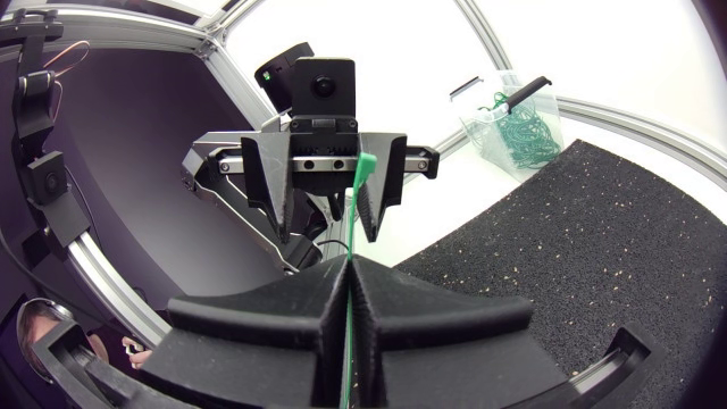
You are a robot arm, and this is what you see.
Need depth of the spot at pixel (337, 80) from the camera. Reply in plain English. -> The spot at pixel (337, 80) lies at roughly 7 inches from the camera.
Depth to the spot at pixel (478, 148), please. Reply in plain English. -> The depth of the spot at pixel (478, 148) is 24 inches.
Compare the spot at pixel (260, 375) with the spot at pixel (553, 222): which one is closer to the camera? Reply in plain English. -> Depth-wise, of the spot at pixel (260, 375) and the spot at pixel (553, 222), the nearer is the spot at pixel (260, 375).
